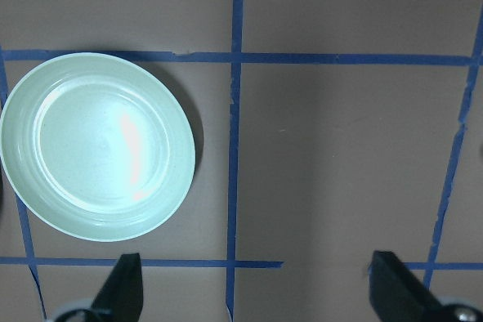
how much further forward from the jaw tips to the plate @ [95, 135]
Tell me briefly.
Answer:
Still 246 mm.
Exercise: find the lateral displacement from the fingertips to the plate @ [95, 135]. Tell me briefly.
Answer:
For the plate @ [95, 135]: 156 mm to the left.
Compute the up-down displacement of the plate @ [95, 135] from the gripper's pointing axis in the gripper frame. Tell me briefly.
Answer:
Roughly 23 mm up.
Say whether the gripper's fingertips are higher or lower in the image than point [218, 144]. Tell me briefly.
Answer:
In the image, the gripper's fingertips appear lower than point [218, 144].
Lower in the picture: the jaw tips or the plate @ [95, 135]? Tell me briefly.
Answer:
The jaw tips are lower in the picture.
